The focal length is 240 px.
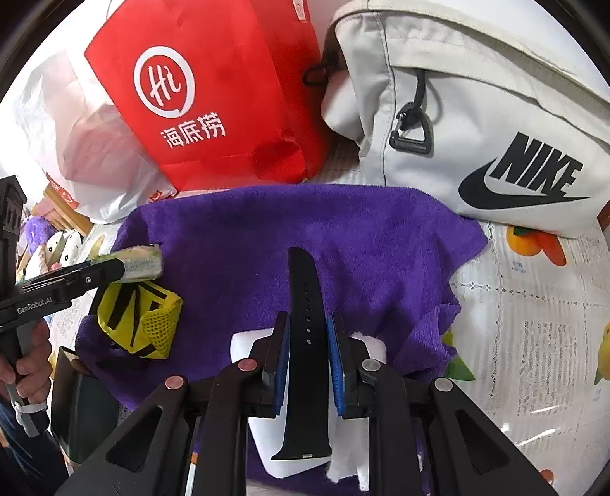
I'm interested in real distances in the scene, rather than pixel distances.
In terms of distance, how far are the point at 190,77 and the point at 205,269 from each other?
0.590 feet

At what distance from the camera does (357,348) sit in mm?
90

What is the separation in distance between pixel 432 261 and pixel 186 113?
0.25m

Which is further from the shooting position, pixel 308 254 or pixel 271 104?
pixel 271 104

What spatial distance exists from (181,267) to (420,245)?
0.714 feet

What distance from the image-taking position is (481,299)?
142 millimetres

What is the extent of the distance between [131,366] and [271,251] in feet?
0.57

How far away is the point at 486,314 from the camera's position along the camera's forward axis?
0.14 meters

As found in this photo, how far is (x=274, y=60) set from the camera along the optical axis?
0.14 meters

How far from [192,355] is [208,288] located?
0.202 ft

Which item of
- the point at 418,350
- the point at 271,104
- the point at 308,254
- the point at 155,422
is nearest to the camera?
the point at 155,422

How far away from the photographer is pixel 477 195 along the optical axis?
5.84 inches

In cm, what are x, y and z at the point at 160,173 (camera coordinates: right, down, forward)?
(-22.3, -11.8, 30.8)

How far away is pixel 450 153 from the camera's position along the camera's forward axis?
0.14m

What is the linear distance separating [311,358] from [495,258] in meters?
0.17

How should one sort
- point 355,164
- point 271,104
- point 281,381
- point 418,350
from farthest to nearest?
point 355,164 > point 271,104 > point 418,350 > point 281,381

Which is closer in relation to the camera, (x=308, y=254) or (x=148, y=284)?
(x=308, y=254)

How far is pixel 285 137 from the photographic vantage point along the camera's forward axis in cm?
19.4

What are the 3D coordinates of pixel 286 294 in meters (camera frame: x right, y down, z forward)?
(-0.014, 0.035, 0.178)

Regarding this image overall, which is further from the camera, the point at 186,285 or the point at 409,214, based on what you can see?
the point at 186,285

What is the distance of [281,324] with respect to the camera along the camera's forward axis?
10.5 cm

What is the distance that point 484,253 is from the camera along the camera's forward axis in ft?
0.53

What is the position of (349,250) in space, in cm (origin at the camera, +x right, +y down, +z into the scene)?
(3.5, 0.2, 18.4)
